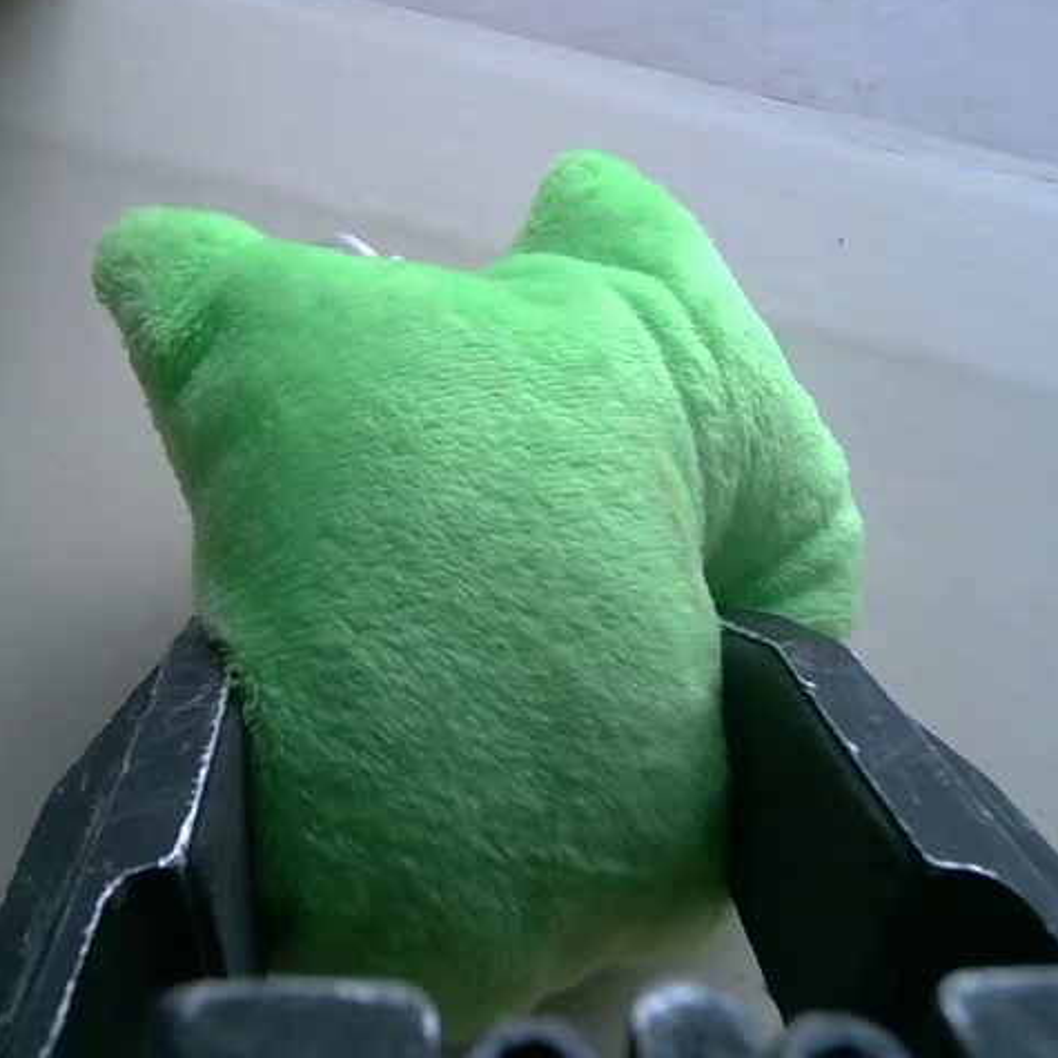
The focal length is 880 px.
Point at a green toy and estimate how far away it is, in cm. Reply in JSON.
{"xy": [479, 569], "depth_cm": 7.0}
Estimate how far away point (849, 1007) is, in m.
0.07
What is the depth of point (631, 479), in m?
0.07
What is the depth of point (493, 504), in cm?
7.1
